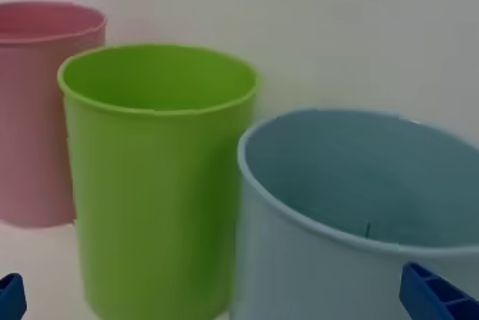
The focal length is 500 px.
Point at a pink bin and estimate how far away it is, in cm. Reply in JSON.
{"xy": [8, 68], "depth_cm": 48.1}
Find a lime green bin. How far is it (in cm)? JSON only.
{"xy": [154, 176], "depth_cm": 36.8}
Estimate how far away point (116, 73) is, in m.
0.474
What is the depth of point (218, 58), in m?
0.464
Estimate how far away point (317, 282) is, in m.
0.251
